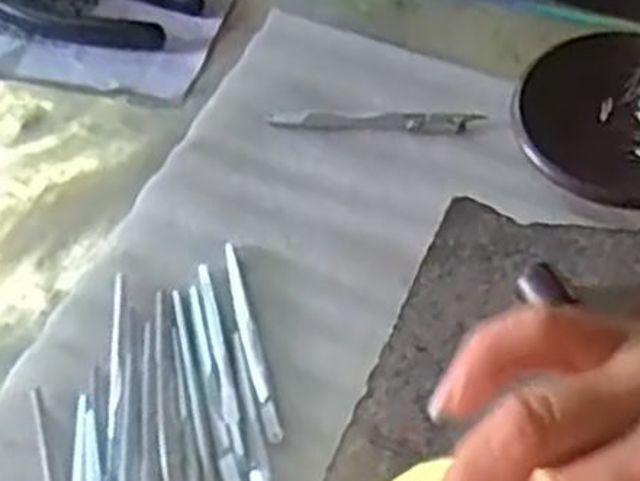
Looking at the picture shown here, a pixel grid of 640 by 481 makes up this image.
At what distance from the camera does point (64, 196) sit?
52.4cm

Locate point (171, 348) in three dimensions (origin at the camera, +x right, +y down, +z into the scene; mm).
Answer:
(-61, 46, 457)

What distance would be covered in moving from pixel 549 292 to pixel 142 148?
0.803ft

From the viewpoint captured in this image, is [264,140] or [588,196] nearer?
[588,196]

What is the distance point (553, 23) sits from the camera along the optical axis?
568mm

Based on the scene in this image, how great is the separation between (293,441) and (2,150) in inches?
8.83

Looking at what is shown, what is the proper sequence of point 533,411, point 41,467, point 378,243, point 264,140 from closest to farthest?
point 533,411 < point 41,467 < point 378,243 < point 264,140

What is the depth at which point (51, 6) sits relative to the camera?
60.1cm

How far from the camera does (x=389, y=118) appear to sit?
1.720ft

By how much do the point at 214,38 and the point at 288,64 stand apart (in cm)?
4.9

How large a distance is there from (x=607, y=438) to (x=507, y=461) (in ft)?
0.079

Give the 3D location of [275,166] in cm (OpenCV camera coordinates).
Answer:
(-2.1, -3.6, 51.9)

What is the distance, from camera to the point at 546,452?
23.3cm

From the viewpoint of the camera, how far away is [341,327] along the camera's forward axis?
18.14 inches

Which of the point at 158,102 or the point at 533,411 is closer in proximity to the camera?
the point at 533,411

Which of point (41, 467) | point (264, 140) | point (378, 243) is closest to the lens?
point (41, 467)

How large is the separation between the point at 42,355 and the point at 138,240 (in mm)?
69

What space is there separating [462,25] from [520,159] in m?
0.109

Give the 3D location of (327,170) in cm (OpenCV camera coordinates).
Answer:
(0.5, -3.4, 51.2)

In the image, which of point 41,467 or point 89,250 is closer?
point 41,467

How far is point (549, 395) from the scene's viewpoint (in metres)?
0.236

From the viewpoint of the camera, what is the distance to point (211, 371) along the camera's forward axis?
1.476 ft

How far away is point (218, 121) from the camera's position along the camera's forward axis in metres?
0.537
